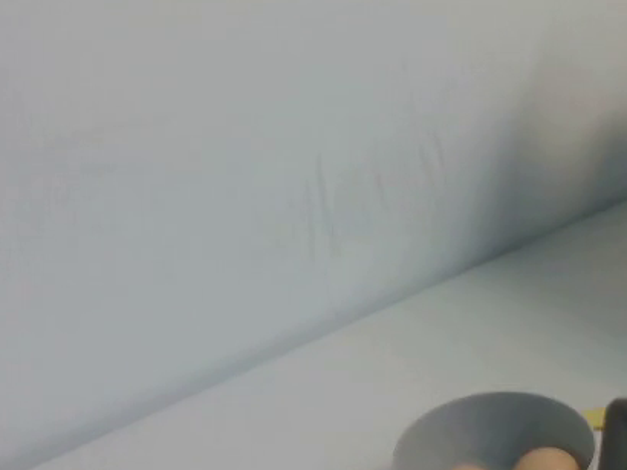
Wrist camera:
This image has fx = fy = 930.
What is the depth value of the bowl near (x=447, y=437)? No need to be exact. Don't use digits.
Fifty-nine centimetres.

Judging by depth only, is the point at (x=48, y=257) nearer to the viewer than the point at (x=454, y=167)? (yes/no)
Yes.

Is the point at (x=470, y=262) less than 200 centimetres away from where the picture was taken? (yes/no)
Yes.

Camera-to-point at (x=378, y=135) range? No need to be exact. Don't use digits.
Seventy-eight centimetres.

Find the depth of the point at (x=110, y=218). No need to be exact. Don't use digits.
Sixty-eight centimetres.

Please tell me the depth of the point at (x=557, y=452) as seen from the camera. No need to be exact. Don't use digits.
Fifty-five centimetres.

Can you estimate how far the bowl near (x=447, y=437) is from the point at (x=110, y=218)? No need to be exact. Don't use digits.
Twenty-nine centimetres.

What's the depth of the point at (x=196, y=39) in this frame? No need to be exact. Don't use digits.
Sixty-eight centimetres.

